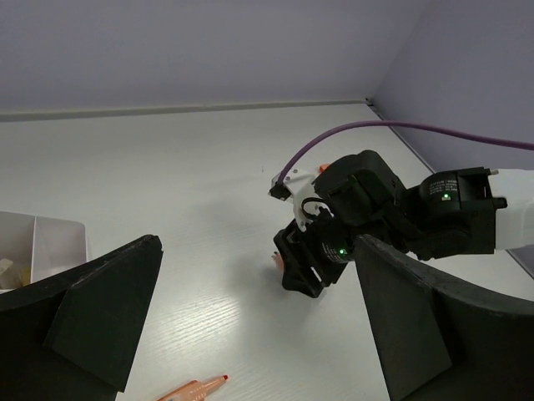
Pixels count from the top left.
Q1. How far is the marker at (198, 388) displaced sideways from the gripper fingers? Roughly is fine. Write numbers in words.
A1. left by seven centimetres

